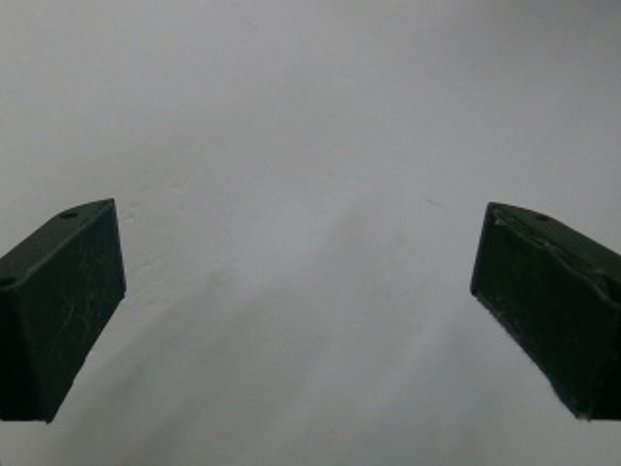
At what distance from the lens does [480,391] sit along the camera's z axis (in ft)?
0.451

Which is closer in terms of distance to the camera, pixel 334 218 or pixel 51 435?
pixel 51 435

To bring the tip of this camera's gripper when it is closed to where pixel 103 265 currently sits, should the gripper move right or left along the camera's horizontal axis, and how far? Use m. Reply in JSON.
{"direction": "left", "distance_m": 0.039}

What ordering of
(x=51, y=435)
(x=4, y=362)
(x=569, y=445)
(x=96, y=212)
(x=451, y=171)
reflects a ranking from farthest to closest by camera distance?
(x=451, y=171)
(x=569, y=445)
(x=51, y=435)
(x=96, y=212)
(x=4, y=362)

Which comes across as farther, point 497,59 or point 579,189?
point 497,59

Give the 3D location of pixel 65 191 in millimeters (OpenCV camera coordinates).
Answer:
(-84, -14, 137)

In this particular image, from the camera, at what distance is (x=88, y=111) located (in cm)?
15.2

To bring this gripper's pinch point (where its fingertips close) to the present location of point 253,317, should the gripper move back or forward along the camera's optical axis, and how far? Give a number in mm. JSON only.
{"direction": "forward", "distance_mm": 25}

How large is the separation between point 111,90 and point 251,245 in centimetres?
8.5

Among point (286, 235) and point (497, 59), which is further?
point (497, 59)

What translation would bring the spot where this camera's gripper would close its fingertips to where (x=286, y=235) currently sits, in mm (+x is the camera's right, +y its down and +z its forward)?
(-3, 6, 39)

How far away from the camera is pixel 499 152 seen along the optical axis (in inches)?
7.14

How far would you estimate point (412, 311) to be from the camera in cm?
14.4

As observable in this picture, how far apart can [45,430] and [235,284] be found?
0.067 meters

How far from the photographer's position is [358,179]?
0.162 m

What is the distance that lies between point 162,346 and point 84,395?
0.081 ft

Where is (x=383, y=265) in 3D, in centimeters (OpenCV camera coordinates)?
(2.5, 1.1, 14.9)

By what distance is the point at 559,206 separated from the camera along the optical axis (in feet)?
0.574

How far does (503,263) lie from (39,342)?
0.091 meters

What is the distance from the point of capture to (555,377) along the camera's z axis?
0.081 meters

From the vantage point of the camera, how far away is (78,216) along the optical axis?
0.273ft

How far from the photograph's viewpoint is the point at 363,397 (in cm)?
12.9

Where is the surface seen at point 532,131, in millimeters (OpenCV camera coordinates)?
(95, -44, 190)

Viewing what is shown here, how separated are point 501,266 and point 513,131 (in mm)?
114

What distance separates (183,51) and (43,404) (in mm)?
151

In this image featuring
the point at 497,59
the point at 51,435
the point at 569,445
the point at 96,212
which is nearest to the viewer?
the point at 96,212

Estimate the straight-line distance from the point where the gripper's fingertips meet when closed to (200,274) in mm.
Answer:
45
